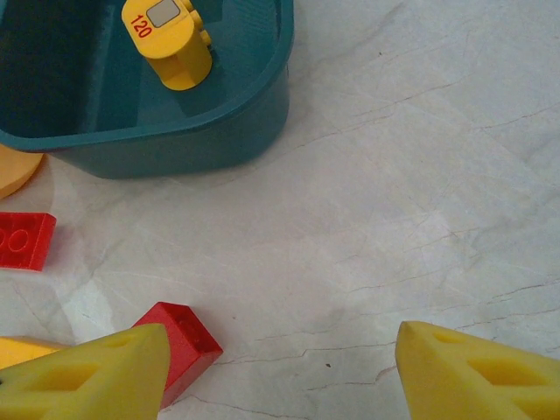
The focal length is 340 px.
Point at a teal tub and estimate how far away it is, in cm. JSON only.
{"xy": [84, 101], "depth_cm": 23.2}
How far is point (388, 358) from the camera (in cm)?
15.8
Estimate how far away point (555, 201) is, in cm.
16.7
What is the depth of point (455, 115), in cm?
19.2
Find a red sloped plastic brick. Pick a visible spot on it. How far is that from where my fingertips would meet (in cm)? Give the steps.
Where the fingertips would meet: pixel (281, 340), depth ≈ 9.3 cm
Red sloped plastic brick: pixel (26, 232), depth ≈ 19.1 cm
Forward = object depth − fingertip depth = 19.1 − 9.3 = 9.8 cm
Right of the fingertips ≈ -14.1 cm
Down from the fingertips ≈ -2.3 cm
Distance = √(forward² + right² + down²) = √(9.8² + (-14.1)² + (-2.3)²) = 17.3 cm
